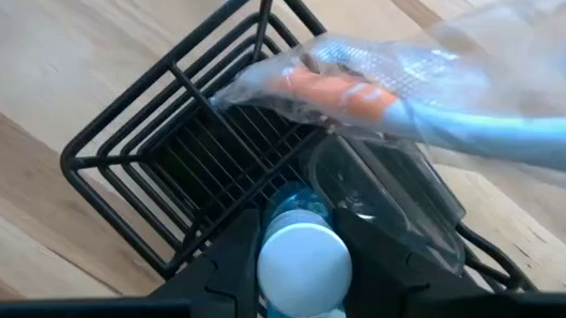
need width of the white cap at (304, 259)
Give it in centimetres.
2.2 cm
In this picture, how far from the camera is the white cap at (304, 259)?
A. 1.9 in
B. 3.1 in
B.
